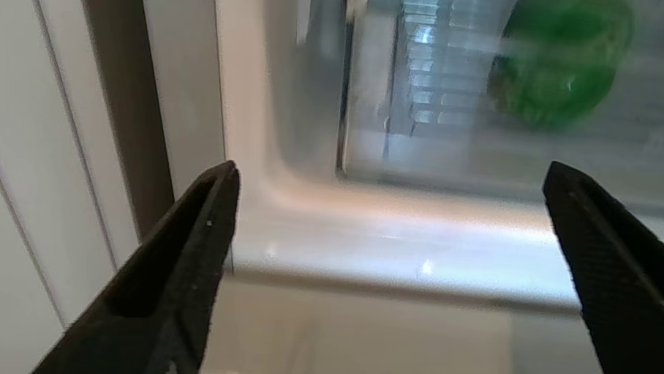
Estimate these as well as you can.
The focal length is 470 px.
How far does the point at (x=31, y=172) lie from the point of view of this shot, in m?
around 0.252 metres

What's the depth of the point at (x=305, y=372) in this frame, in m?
around 0.199 metres

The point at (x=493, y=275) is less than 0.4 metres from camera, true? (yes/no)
yes

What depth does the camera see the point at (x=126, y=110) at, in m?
around 0.241 metres

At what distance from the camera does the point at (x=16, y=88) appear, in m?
around 0.220 metres

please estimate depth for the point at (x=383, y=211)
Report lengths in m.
around 0.212 metres

